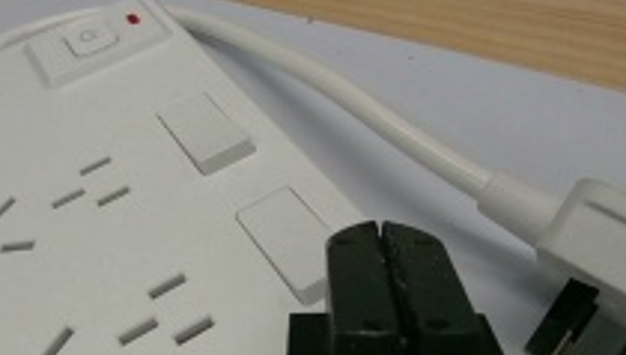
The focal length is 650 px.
Query: Is there a power strip in view?
Result: Yes.
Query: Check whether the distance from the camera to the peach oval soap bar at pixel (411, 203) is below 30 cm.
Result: I can't see the peach oval soap bar here.
